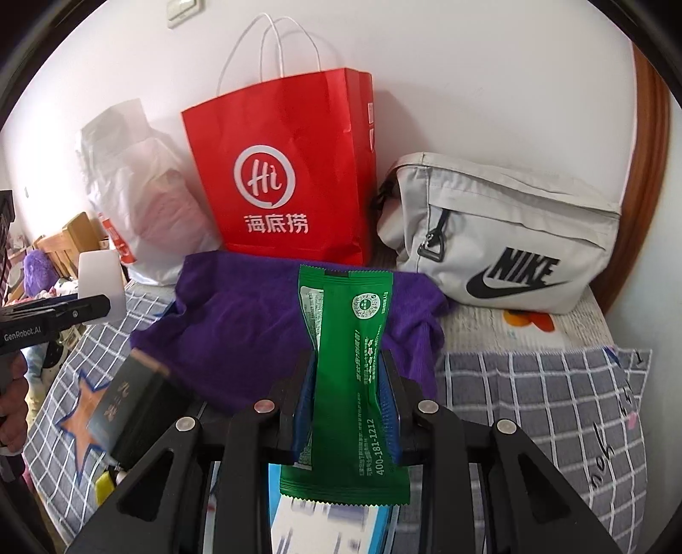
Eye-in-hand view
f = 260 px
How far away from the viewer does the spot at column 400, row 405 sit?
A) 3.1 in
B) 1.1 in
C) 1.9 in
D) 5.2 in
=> A
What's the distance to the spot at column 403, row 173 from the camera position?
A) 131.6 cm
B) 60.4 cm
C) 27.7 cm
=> C
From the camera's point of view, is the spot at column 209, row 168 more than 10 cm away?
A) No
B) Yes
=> B
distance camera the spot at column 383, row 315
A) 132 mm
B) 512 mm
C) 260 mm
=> A
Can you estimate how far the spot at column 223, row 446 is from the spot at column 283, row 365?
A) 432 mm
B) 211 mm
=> B
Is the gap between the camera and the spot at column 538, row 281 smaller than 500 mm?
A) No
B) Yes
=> B
